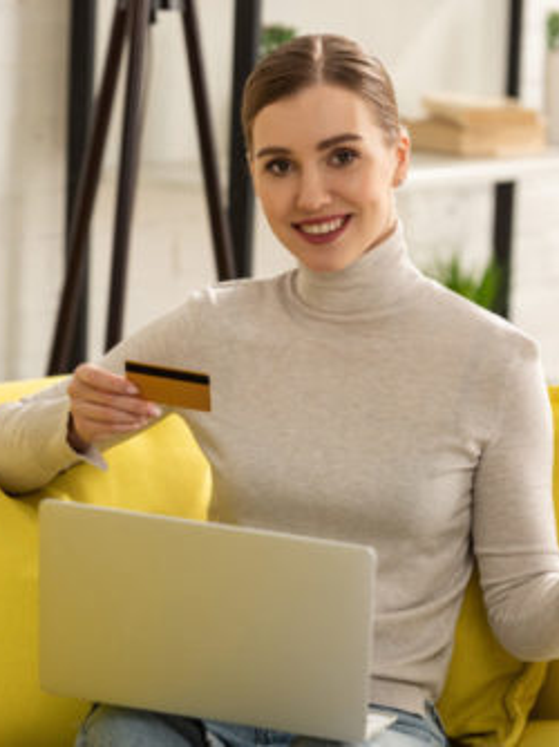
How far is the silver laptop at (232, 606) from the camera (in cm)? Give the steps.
Edges: (37, 597), (373, 646)
True size ≈ 31.2 cm
Apparent size = √((373 - 37)² + (646 - 597)²) = 340 px
Focal length ≈ 2720 px
Depth = focal length × true size / apparent size = 2720 × 31.2 / 340 = 249.6 cm
